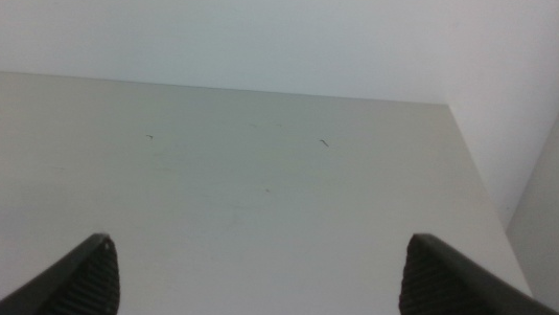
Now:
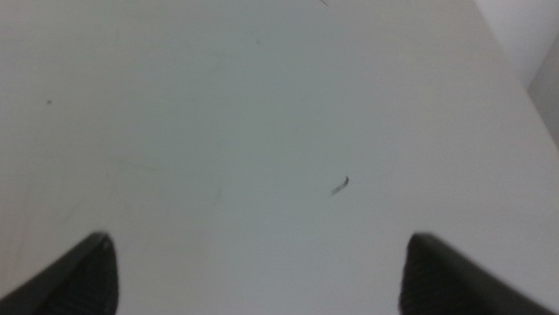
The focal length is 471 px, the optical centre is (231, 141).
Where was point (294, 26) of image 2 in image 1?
[303, 171]
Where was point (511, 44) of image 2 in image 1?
[507, 158]
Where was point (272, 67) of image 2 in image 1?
[285, 218]
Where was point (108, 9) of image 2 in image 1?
[142, 163]
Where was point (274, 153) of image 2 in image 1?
[291, 313]
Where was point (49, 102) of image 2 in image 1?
hidden
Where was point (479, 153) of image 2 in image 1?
hidden
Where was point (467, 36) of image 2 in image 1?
[459, 172]
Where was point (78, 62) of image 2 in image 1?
[120, 222]
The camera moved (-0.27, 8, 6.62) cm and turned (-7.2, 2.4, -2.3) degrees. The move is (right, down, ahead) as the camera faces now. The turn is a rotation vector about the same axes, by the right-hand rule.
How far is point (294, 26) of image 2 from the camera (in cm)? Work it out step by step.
In image 1: (303, 171)
Lens distortion: small
Without the rotation = (303, 171) rotated by (7.2, -2.4, 2.3) degrees = (283, 114)
Disparity in y = 114 - 26 = 88 px
Pixels from centre = 114 - 141 = -27 px
Depth = (focal length * move down - pixels from centre * move ahead) / disparity = (471 * 8 - (-27) * 6.62) / 88 = (3768 - (-178.74)) / 88 = 3946.74 / 88 = 44.8 cm
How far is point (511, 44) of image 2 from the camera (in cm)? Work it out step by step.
In image 1: (507, 158)
Lens distortion: small
Without the rotation = (507, 158) rotated by (7.2, -2.4, 2.3) degrees = (482, 109)
Disparity in y = 109 - 44 = 65 px
Pixels from centre = 109 - 141 = -32 px
Depth = (focal length * move down - pixels from centre * move ahead) / disparity = (471 * 8 - (-32) * 6.62) / 65 = (3768 - (-211.84)) / 65 = 3979.84 / 65 = 61.2 cm
